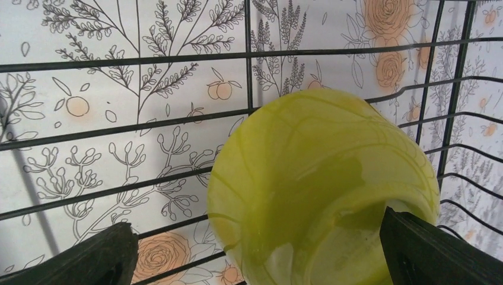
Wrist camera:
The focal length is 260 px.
The horizontal offset in the image from the tool tip to the yellow-green bowl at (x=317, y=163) is 0.8 inches right.
The horizontal offset in the image from the tool tip to the dish rack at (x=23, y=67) is 3.8 inches left.
The yellow-green bowl lies ahead of the gripper tips, along the gripper axis, by 0.3 inches.
The estimated depth of the dish rack from the camera is 4.1 inches.
In the gripper frame, the vertical correction needed to align with the yellow-green bowl is 1.1 inches up.
